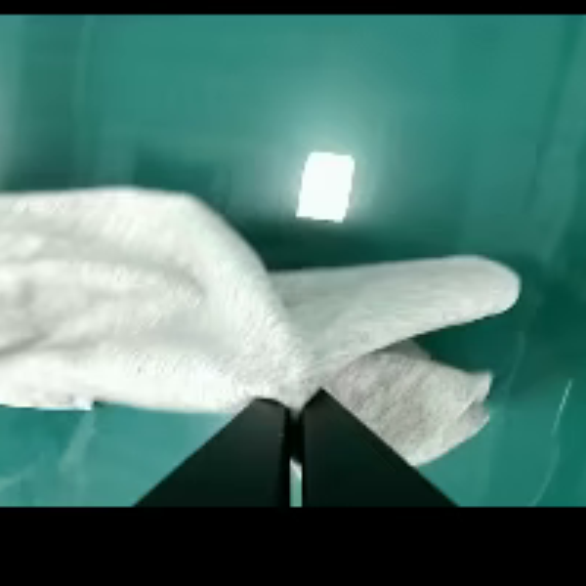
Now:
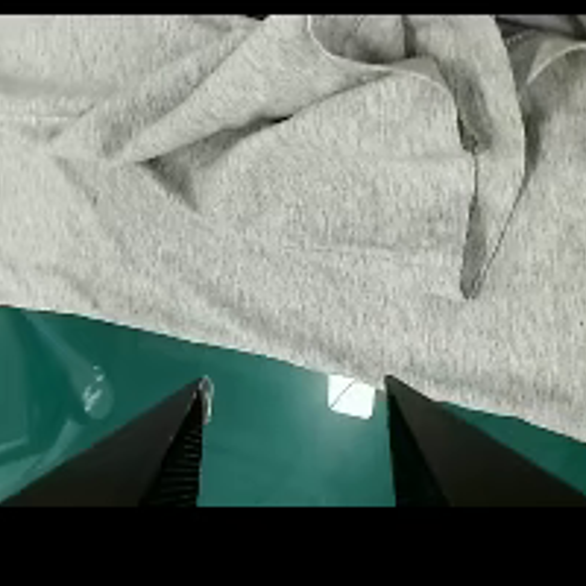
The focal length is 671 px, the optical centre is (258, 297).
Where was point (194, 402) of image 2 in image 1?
on the gripper
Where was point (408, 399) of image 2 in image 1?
on the gripper
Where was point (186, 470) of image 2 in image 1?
on the gripper
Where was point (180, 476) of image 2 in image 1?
on the gripper
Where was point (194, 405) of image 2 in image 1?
on the gripper
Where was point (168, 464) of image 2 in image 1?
on the gripper
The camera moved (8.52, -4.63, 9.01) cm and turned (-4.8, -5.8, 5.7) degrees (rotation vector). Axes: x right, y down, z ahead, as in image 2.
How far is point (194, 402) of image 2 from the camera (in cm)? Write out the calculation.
Same point in image 1: it moves with the camera, so can't triangulate
Estimated depth ≈ 14.8 cm
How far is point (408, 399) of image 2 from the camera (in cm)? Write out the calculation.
Same point in image 1: it moves with the camera, so can't triangulate
Estimated depth ≈ 15.7 cm
